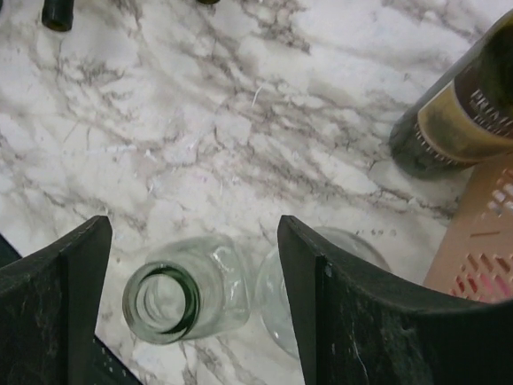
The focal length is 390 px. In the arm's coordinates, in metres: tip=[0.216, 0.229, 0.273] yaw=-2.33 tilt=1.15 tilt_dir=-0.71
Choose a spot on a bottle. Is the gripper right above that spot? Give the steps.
Bottle: at (506, 97)
Going straight down, the gripper lands at: (235, 259)
Offset right in the image ≈ 0.167 m
Offset up in the image ≈ 0.076 m
Image right, in the arm's axes = (cos(yaw), sin(yaw)) = (cos(-2.33), sin(-2.33)) = (-0.688, -0.725)
Image up, in the arm's axes = (-sin(yaw), cos(yaw)) = (0.725, -0.688)
Move = offset right · image right + offset up · image up = 0.167 · (-0.688, -0.725) + 0.076 · (0.725, -0.688) = (-0.060, -0.173) m
Goal = tip + move = (0.216, 0.229) + (-0.060, -0.173) = (0.156, 0.056) m
Length of the move = √((-0.060)² + (-0.173)²) = 0.183 m
Lined up (within 0.02 m)? 0.183 ≥ 0.02, so no
